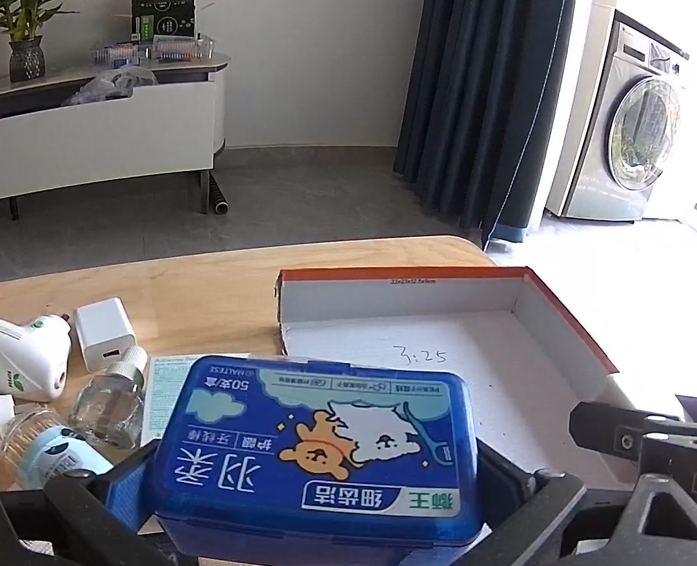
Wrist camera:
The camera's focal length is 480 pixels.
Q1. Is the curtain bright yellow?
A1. No, it's dark blue.

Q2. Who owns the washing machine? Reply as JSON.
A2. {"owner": null, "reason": "can't tell from the photo"}

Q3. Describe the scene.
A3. A gripper holds a blue plastic box with cartoon animals on its lid above a light wooden table. Several small items sit on the left of the table, and an open shallow box lies on the right. Behind are a white cabinet, a dark curtain and a front-loading washing machine.

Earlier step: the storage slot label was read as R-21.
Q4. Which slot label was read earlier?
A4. The slot label read earlier was R-21.

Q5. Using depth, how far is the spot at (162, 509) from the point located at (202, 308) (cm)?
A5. 28.6 cm

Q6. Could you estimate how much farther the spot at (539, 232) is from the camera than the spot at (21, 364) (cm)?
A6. 126.6 cm

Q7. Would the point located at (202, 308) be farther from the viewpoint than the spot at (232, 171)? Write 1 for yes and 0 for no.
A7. 0

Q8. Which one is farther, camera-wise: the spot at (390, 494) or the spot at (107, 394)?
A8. the spot at (107, 394)

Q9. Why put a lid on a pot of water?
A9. To make it boil faster.

